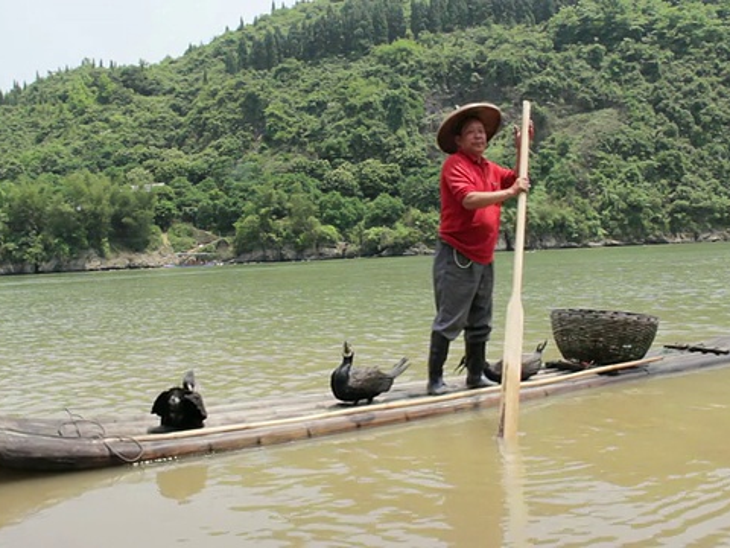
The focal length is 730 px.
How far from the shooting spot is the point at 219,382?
8.46 metres

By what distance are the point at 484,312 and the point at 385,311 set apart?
34.5ft

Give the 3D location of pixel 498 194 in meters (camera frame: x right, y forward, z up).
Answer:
(0.95, 5.23, 0.57)

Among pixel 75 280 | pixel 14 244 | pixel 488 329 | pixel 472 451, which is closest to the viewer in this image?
pixel 472 451

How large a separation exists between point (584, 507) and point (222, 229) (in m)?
77.6

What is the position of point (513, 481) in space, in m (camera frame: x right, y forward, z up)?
(0.85, 4.22, -1.19)

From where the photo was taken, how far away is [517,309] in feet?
17.9

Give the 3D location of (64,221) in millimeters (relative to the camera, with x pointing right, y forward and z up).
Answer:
(-29268, 70354, 5112)

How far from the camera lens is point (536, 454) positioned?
476cm

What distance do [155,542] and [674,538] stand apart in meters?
2.45

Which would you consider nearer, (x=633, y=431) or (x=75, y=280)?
(x=633, y=431)

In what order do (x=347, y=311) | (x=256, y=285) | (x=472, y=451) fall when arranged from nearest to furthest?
(x=472, y=451) < (x=347, y=311) < (x=256, y=285)

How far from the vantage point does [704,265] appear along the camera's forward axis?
2960 cm

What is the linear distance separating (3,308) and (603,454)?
75.3 ft

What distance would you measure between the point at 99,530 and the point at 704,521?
301 centimetres

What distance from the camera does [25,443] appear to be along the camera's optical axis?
14.4 ft

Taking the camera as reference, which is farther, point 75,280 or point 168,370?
point 75,280

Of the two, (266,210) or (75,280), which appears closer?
(75,280)

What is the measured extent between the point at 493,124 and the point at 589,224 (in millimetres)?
71022

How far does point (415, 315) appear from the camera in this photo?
15065mm

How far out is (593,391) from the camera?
650 centimetres

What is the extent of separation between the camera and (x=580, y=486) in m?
4.11

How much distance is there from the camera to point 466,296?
5.76 meters
